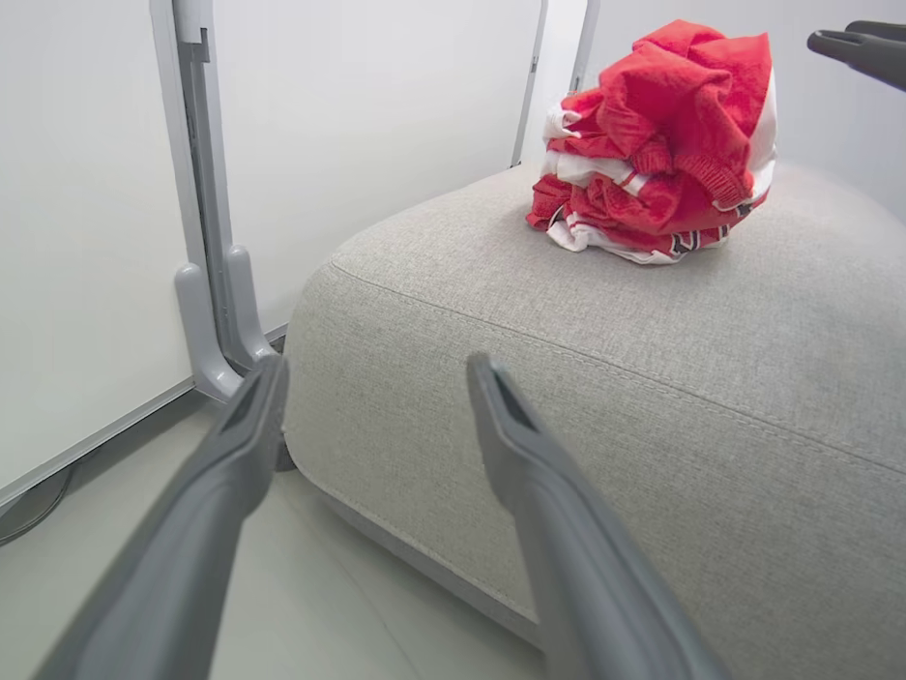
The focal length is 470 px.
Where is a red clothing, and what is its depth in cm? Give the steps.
Position in the image: (657, 144)
Edges: (546, 119), (775, 163)
Apparent size = sqrt((775 - 546)^2 + (163 - 119)^2) = 233 px
Physical size ≈ 15.8 cm
Distance = focal length * physical size / apparent size = 470 * 15.8 / 233 = 31.9 cm
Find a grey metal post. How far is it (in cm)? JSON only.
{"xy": [207, 242], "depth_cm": 62.8}
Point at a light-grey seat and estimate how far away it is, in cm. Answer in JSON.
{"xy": [644, 405], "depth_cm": 27.1}
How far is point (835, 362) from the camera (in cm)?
26.0
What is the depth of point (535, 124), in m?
1.378
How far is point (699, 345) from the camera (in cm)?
27.9
